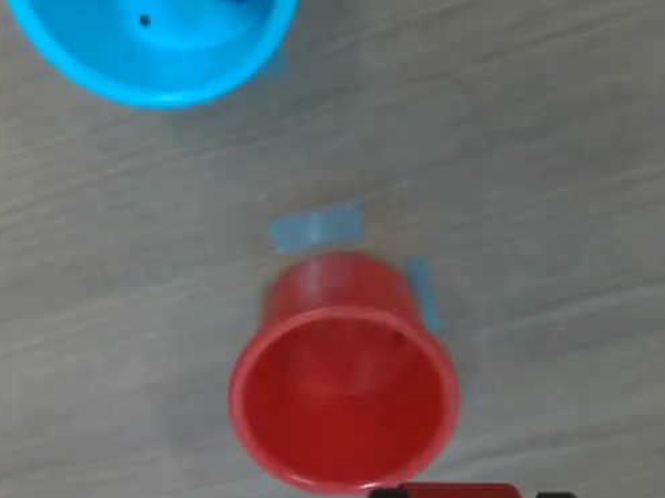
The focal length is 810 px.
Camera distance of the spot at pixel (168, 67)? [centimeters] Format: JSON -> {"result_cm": 32}
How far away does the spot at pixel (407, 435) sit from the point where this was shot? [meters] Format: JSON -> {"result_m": 0.36}
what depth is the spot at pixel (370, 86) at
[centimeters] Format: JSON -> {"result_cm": 36}
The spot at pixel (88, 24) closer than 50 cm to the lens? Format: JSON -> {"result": true}
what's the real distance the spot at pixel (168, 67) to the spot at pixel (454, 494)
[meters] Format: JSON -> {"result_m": 0.22}
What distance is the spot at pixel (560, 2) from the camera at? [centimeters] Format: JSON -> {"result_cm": 35}
